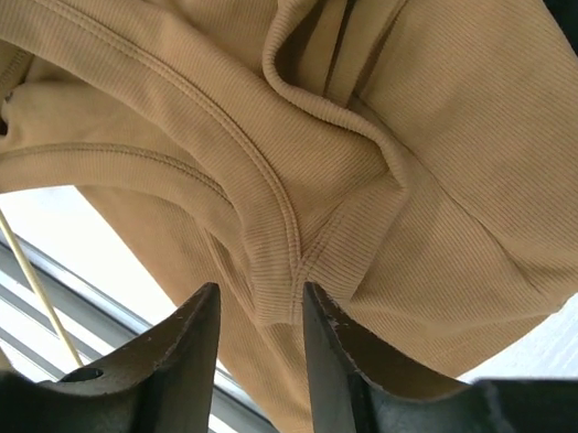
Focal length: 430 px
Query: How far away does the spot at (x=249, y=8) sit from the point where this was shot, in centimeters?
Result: 18.7
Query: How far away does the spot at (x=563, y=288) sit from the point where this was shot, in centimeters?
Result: 17.1
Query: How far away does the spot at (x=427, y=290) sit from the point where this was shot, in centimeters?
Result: 18.8
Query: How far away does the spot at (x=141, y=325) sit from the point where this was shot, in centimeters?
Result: 26.3
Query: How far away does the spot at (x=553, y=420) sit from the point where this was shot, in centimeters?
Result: 3.2
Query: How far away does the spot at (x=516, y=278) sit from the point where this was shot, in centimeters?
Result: 17.6
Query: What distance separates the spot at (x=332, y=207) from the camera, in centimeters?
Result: 17.2
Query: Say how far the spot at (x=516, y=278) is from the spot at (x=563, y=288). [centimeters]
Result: 1.7
